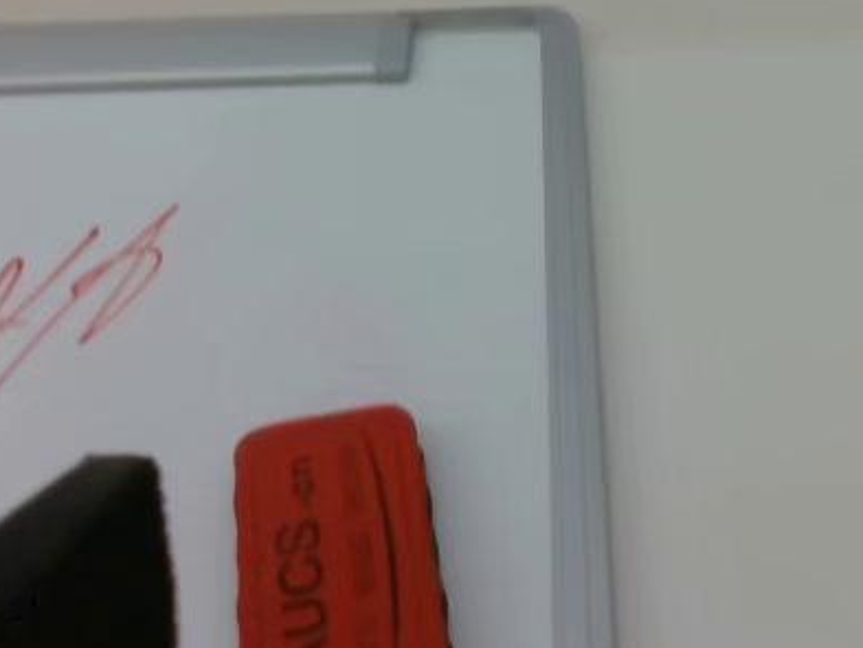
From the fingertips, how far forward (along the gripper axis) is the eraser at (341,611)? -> 19.3 cm.
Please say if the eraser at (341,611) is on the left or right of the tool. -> Left for the eraser at (341,611).
